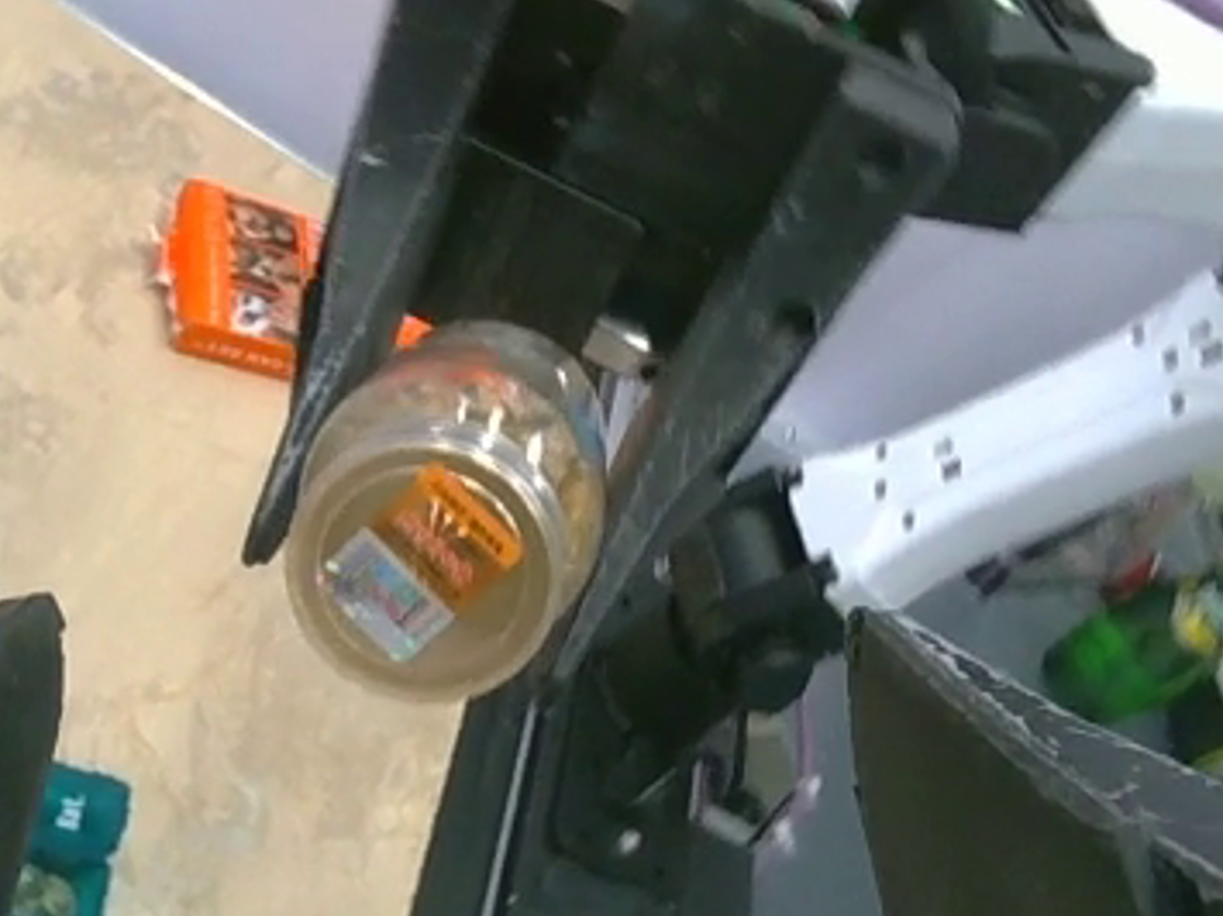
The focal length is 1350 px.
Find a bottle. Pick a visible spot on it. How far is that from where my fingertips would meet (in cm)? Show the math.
Where the fingertips would meet: at (447, 632), depth ≈ 14.8 cm
Bottle: at (1145, 649), depth ≈ 85.7 cm
Forward = object depth − fingertip depth = 85.7 − 14.8 = 70.9 cm
Right of the fingertips ≈ 40.9 cm
Down from the fingertips ≈ 12.9 cm
Distance = √(forward² + right² + down²) = √(70.9² + 40.9² + 12.9²) = 82.9 cm
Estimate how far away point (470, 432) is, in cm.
19.1
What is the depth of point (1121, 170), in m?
0.38
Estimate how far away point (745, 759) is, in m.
0.68
